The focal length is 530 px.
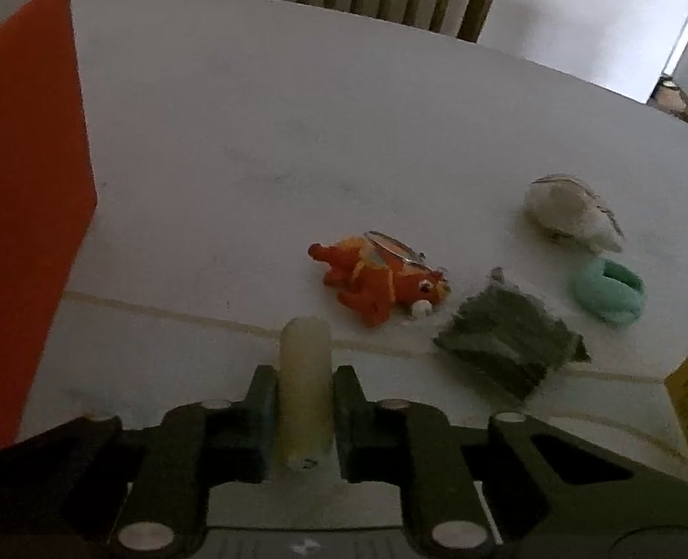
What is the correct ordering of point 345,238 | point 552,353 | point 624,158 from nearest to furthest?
point 552,353, point 345,238, point 624,158

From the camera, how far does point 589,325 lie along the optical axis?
0.750 feet

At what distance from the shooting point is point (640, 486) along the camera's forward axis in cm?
6.7

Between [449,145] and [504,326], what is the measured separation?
13.8 cm

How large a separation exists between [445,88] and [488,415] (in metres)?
0.228

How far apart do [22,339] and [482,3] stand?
954 mm

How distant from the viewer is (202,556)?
5.5cm

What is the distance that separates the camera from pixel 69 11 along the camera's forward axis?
14.2 centimetres

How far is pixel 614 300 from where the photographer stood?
22.1cm

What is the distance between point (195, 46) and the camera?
1.026 feet

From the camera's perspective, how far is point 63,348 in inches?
6.73

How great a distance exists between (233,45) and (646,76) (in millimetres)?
1141

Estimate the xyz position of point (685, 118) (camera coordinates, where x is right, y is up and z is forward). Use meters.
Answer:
(1.782, 0.790, 2.256)

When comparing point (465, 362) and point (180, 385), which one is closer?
point (180, 385)

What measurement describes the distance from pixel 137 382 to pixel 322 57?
9.77 inches

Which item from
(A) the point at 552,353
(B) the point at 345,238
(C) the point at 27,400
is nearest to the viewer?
(C) the point at 27,400

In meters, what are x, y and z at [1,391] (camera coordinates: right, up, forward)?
(-0.103, -0.036, 0.135)

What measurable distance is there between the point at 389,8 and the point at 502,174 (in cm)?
78.4

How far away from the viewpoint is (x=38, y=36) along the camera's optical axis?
0.127 meters

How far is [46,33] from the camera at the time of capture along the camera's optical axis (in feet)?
0.428

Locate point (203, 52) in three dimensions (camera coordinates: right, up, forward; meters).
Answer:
(-0.088, 0.144, 0.310)

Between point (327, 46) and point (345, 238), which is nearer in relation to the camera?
point (345, 238)
